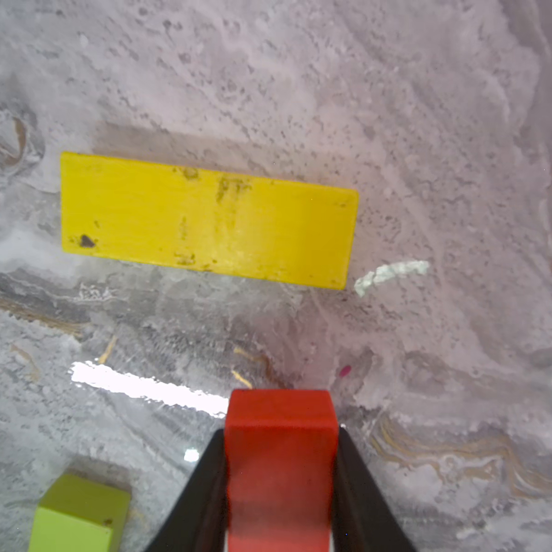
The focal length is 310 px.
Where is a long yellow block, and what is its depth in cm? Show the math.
Position in the image: (253, 227)
Edge pixels: (61, 201), (352, 240)
Span in pixels = sqrt((352 - 61)^2 + (240 - 201)^2) = 294 px
Physical span ≈ 8.8 cm
Distance = focal length * physical span / span in pixels = 310 * 8.8 / 294 = 9.3 cm
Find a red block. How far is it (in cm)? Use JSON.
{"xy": [281, 424], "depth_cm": 8.1}
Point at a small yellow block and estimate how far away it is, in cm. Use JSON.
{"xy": [81, 512], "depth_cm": 11.6}
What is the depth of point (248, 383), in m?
0.12
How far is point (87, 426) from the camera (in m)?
0.12
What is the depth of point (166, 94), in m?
0.10
